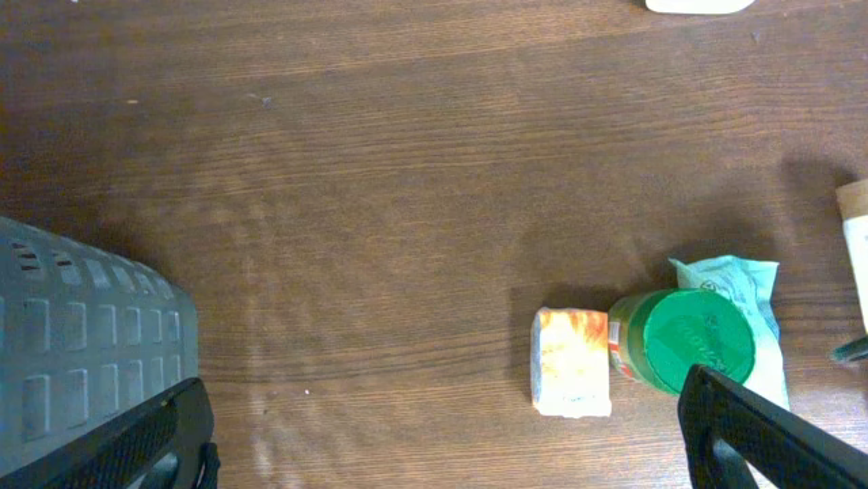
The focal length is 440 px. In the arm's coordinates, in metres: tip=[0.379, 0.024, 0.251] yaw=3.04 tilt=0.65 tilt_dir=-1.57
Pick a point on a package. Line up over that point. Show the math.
Package: at (567, 338)
Where the gripper would land: (458, 350)
Offset right in the image: about 0.080 m
Offset up in the image: about 0.010 m
Image right, in the arm's axes = (cos(yaw), sin(yaw)) = (cos(3.04), sin(3.04)) = (-0.995, 0.101)
Image up, in the arm's axes = (-sin(yaw), cos(yaw)) = (-0.101, -0.995)
Move = offset right * image right + offset up * image up = 0.080 * (-0.995, 0.101) + 0.010 * (-0.101, -0.995) = (-0.081, -0.002) m
New position = tip + move = (0.379, 0.024) + (-0.081, -0.002) = (0.298, 0.022) m
Distance to move = sqrt((-0.081)^2 + (-0.002)^2) = 0.081 m
Lined up already (within 0.02 m)? 0.081 >= 0.02, so no
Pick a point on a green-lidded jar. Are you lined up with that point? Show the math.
Green-lidded jar: at (680, 328)
Where the gripper would land: (458, 350)
Offset right in the image: about 0.136 m
Offset up in the image: about 0.018 m
Image right, in the arm's axes = (cos(yaw), sin(yaw)) = (cos(3.04), sin(3.04)) = (-0.995, 0.101)
Image up, in the arm's axes = (-sin(yaw), cos(yaw)) = (-0.101, -0.995)
Move = offset right * image right + offset up * image up = 0.136 * (-0.995, 0.101) + 0.018 * (-0.101, -0.995) = (-0.137, -0.004) m
New position = tip + move = (0.379, 0.024) + (-0.137, -0.004) = (0.242, 0.020) m
Distance to move = sqrt((-0.137)^2 + (-0.004)^2) = 0.137 m
Lined up (within 0.02 m)? 0.137 >= 0.02, so no
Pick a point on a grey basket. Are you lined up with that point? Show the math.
Grey basket: at (98, 321)
Where the gripper would land: (458, 350)
Offset right in the image: about -0.195 m
Offset up in the image: about 0.017 m
Image right, in the arm's axes = (cos(yaw), sin(yaw)) = (cos(3.04), sin(3.04)) = (-0.995, 0.101)
Image up, in the arm's axes = (-sin(yaw), cos(yaw)) = (-0.101, -0.995)
Move = offset right * image right + offset up * image up = -0.195 * (-0.995, 0.101) + 0.017 * (-0.101, -0.995) = (0.192, -0.037) m
New position = tip + move = (0.379, 0.024) + (0.192, -0.037) = (0.571, -0.013) m
Distance to move = sqrt(0.192^2 + (-0.037)^2) = 0.196 m
Lined up (within 0.02 m)? 0.196 >= 0.02, so no
